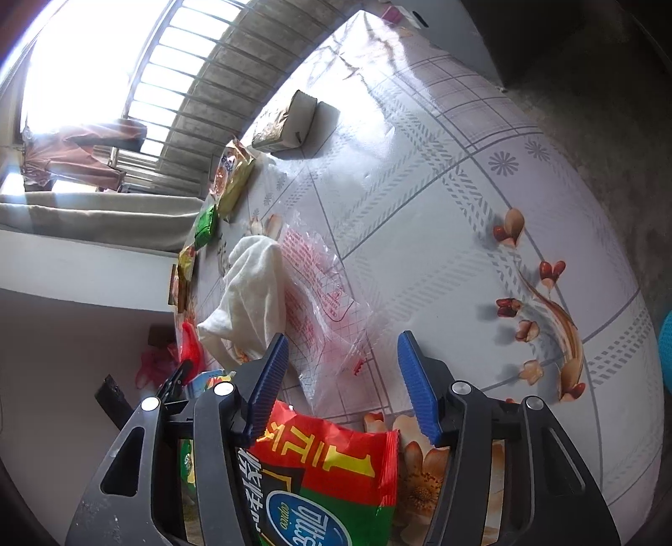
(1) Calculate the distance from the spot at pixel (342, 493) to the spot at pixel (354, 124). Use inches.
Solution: 9.1 inches
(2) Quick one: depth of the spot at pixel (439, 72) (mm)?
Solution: 127 millimetres
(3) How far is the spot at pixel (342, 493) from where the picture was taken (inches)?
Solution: 3.6 inches
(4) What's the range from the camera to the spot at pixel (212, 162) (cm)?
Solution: 163.8 centimetres
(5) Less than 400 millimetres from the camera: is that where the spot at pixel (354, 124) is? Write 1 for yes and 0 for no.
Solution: 1
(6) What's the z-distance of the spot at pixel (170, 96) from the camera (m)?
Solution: 1.150 metres
